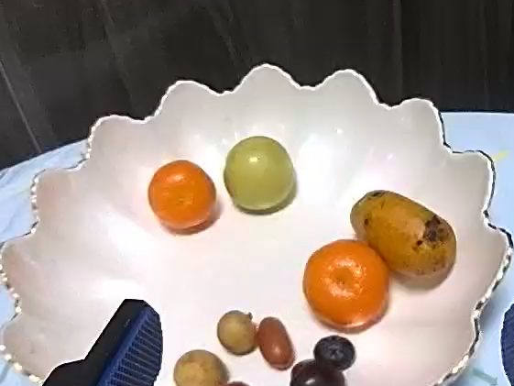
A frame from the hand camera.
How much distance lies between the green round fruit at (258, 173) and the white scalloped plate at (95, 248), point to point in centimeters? Estimated: 11.9 centimetres.
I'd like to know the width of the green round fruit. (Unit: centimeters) Just about 4.6 centimetres.
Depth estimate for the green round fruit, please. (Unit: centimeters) It's about 35.7 centimetres away.
